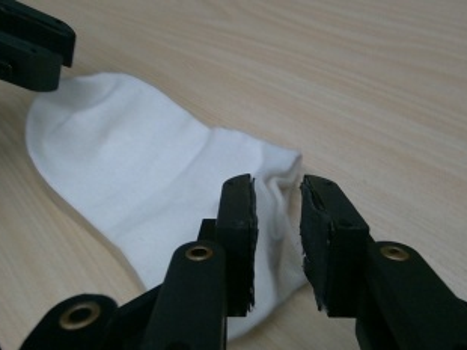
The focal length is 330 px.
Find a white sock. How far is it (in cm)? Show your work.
Location: (136, 163)
Edge pixels: (128, 258), (207, 126)
Apparent size = √((207 - 128)² + (258 - 126)²) = 154 px
Real size ≈ 8.4 cm
Distance = focal length × real size / apparent size = 330 × 8.4 / 154 = 18.0 cm
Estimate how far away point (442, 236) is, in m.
0.139
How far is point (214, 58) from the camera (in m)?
0.235
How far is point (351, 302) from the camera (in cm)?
7.4
